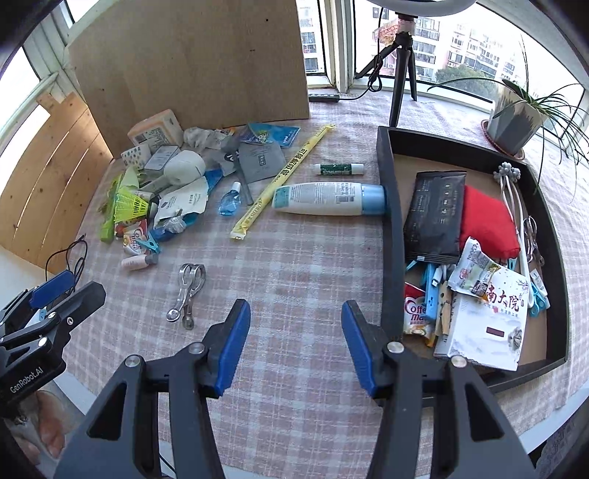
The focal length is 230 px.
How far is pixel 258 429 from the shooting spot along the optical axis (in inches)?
7.45

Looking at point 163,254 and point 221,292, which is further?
point 163,254

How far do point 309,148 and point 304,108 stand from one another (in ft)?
0.337

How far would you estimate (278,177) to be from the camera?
1.030ft

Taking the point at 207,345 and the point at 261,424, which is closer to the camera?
the point at 207,345

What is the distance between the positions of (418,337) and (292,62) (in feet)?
1.424

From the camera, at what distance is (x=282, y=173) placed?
0.317m

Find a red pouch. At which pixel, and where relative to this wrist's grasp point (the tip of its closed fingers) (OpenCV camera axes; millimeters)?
(485, 224), offset (220, -61, 64)

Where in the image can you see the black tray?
(390, 220)

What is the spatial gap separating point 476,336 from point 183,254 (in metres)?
0.373

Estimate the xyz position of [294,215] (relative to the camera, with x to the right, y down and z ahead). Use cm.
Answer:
(0.1, -3.9, 29.1)

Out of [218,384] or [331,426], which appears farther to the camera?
[331,426]

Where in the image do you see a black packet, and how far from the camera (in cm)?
[434, 213], 23.7 cm

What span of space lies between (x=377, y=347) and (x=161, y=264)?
310mm

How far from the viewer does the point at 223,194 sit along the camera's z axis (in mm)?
324

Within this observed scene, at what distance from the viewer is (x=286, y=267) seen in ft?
0.866

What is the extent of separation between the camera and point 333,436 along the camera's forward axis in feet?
0.580

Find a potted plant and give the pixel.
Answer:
(515, 122)

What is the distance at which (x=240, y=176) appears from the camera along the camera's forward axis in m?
0.326

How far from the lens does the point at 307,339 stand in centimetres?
22.7

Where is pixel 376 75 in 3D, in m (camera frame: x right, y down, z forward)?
(0.150, -0.312, 0.311)

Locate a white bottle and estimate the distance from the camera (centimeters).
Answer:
(324, 199), 26.6 centimeters
